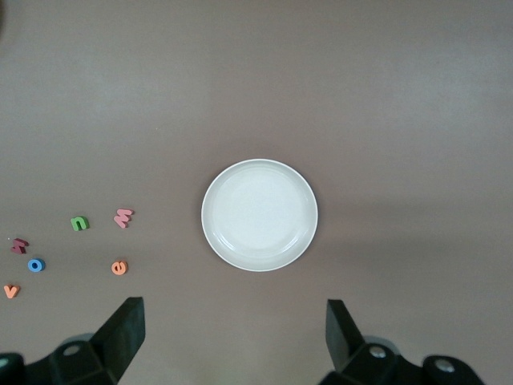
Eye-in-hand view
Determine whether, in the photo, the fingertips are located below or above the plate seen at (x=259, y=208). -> The fingertips appear below the plate seen at (x=259, y=208) in the photo.
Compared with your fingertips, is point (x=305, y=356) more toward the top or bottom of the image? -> Point (x=305, y=356) is closer to the bottom edge than the fingertips.
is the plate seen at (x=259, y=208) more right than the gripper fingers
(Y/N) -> Y
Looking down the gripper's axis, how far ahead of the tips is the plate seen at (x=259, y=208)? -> 15.2 inches in the pointing direction.
